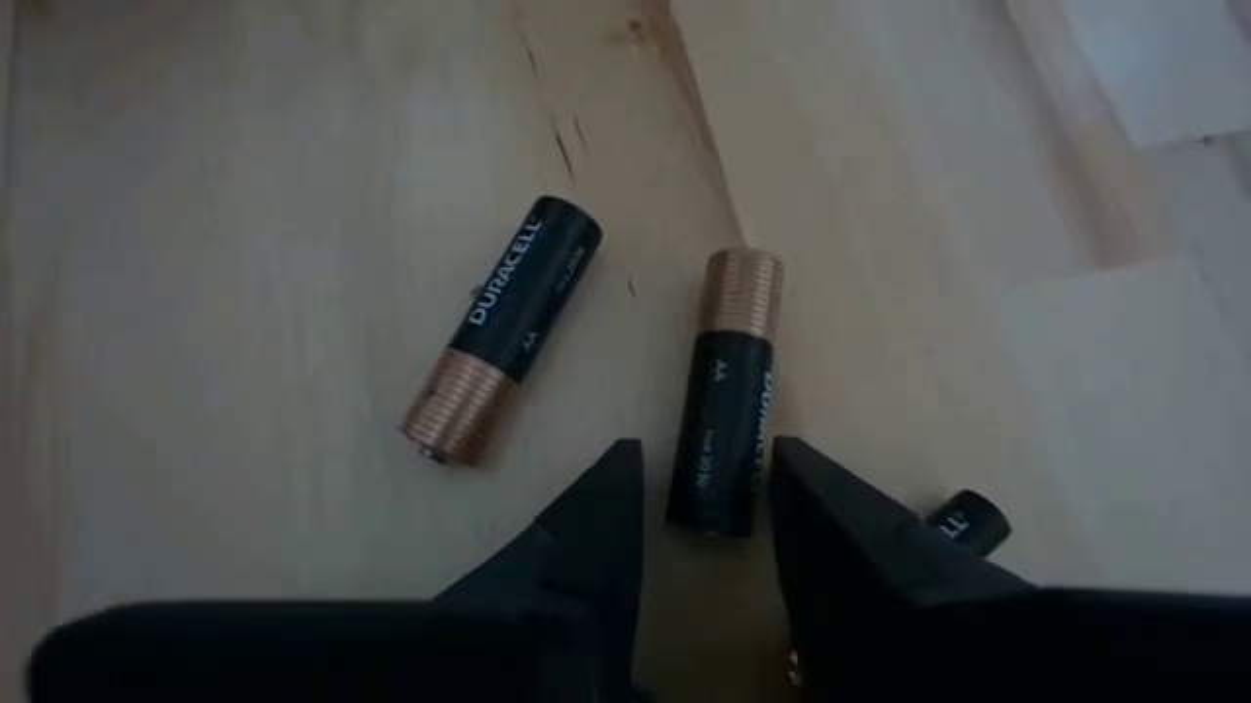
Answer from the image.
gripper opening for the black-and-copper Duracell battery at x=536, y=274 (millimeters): 13
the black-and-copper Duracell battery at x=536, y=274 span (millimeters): 48
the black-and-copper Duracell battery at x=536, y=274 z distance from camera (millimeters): 108
